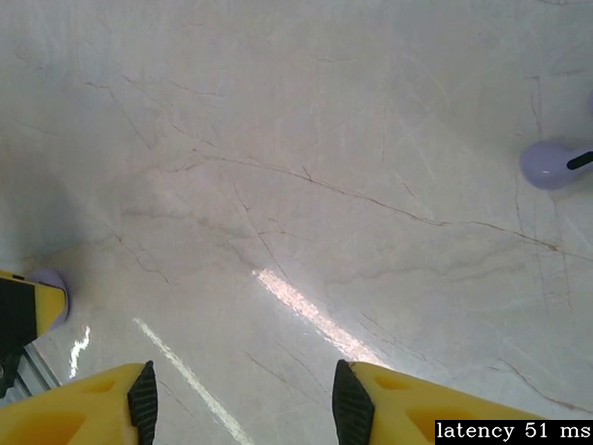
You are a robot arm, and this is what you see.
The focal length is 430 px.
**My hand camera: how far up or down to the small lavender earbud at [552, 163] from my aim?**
30 millimeters up

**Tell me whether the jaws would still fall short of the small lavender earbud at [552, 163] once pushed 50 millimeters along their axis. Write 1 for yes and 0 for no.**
1

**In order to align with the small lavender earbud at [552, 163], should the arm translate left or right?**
right

